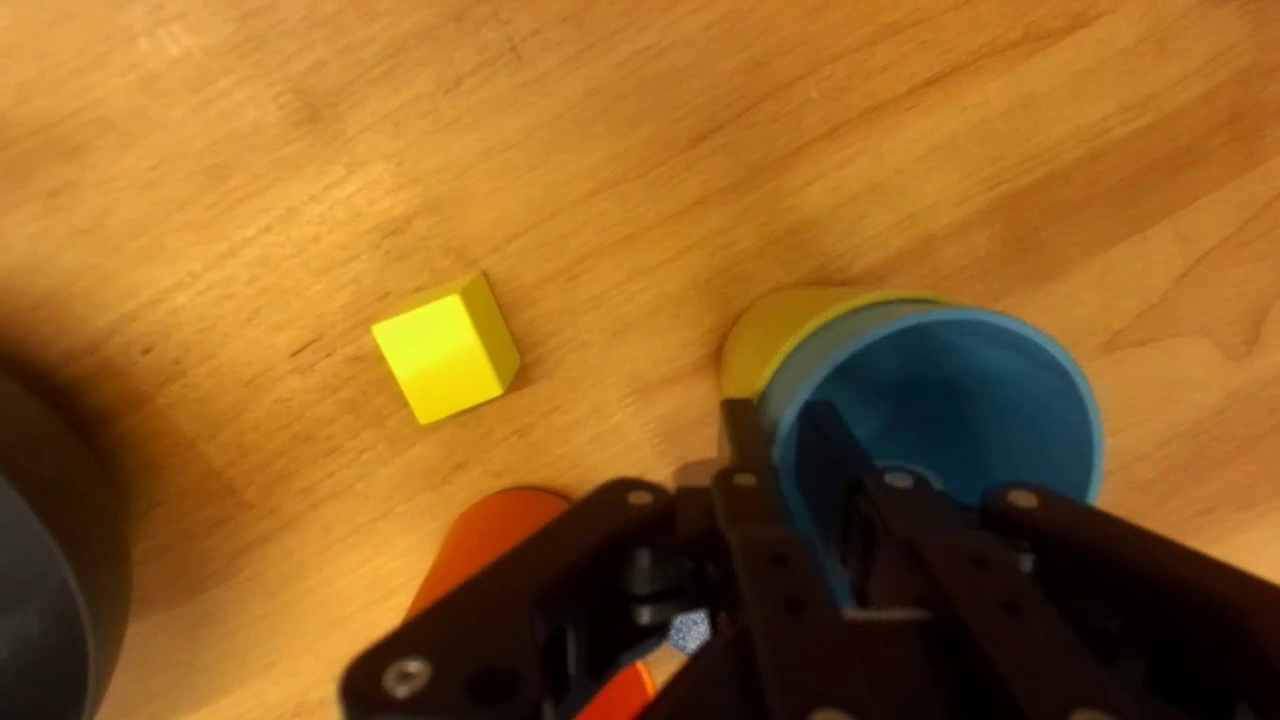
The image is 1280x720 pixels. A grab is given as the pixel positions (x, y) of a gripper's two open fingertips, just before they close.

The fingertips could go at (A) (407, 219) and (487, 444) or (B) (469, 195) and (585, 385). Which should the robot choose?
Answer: A

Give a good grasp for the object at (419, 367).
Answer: [[374, 366], [532, 307]]

